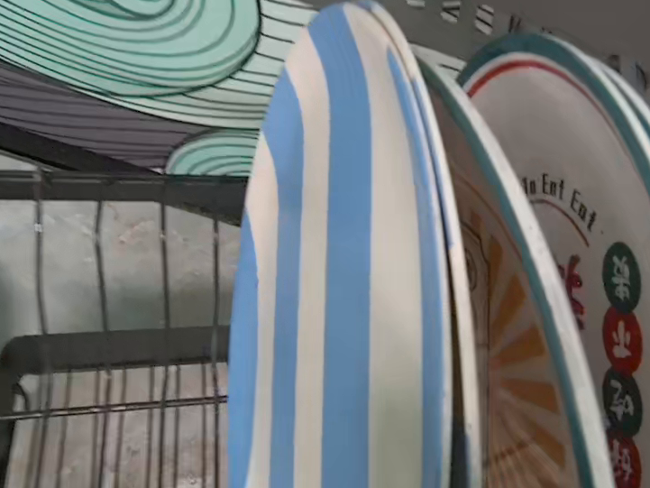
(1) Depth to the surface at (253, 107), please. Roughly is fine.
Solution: 496 mm
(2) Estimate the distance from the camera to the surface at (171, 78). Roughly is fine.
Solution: 493 mm
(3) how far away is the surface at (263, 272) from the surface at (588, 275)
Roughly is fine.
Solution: 107 mm
